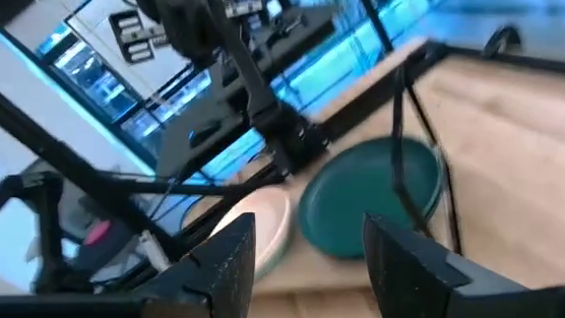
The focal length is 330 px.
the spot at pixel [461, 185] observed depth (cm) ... 44
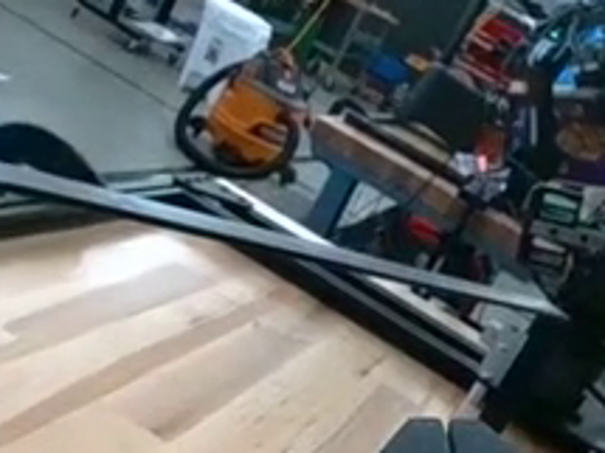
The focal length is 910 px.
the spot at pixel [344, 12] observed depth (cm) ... 519
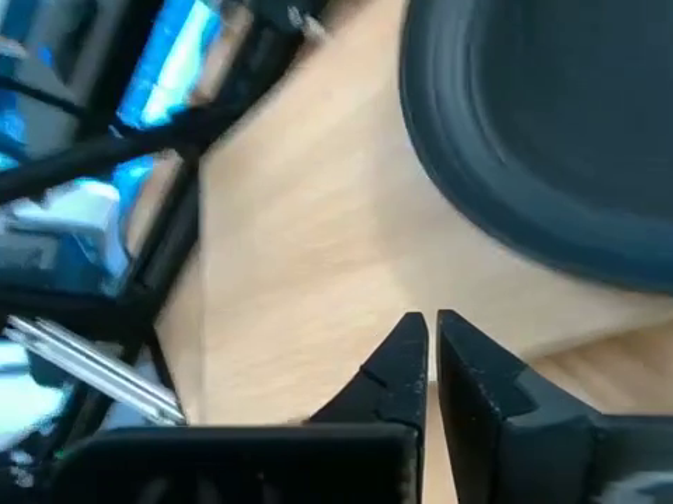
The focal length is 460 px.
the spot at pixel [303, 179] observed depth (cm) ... 25
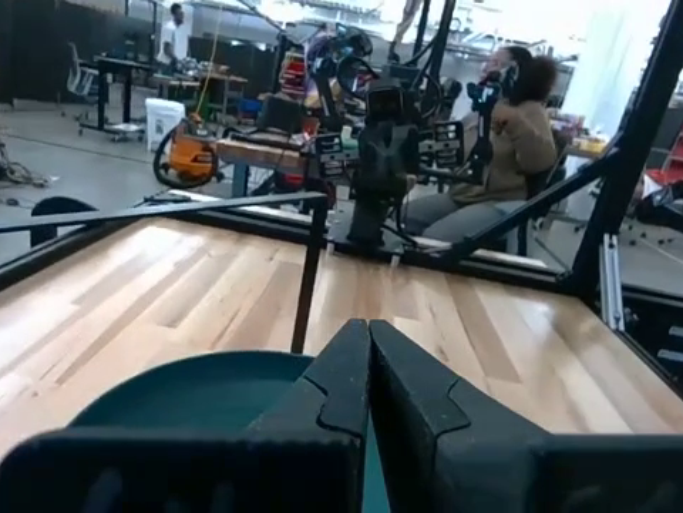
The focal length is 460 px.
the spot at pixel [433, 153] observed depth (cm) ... 59
